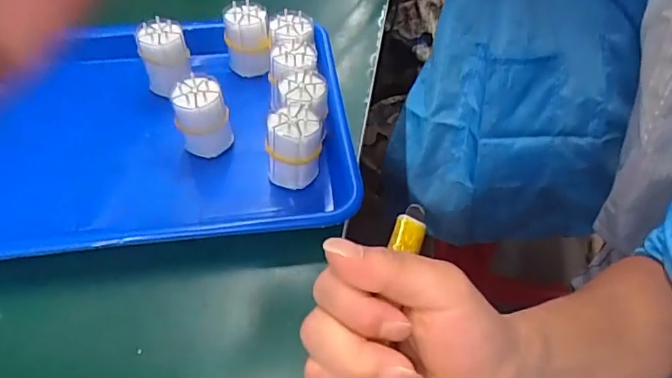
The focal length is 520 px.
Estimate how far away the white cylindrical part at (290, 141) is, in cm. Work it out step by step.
Edges: (299, 103), (294, 190)
Physical size ≈ 6.6 cm
Apparent size = sqrt((299 - 294)^2 + (190 - 103)^2) = 87 px
Depth = focal length * physical size / apparent size = 520 * 6.6 / 87 = 39.4 cm
